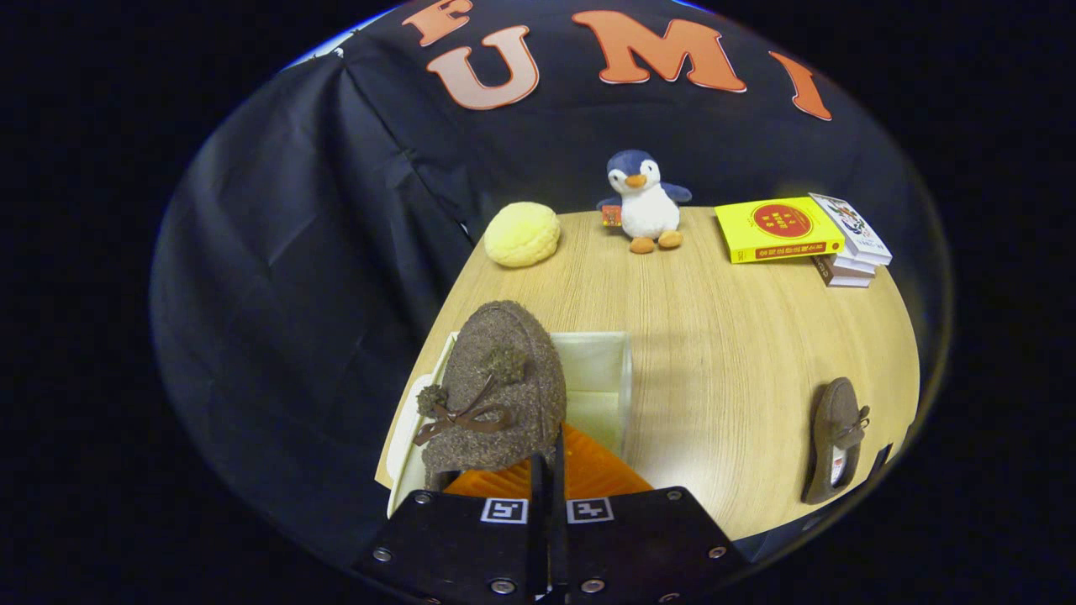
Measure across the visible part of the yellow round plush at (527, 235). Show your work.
Physical size ≈ 15.7 cm
Edges: (483, 235), (560, 235)
Size in pixels = 560 - 483 = 77 px
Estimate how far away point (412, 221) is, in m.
0.82
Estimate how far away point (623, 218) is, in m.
0.50
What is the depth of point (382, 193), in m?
0.70
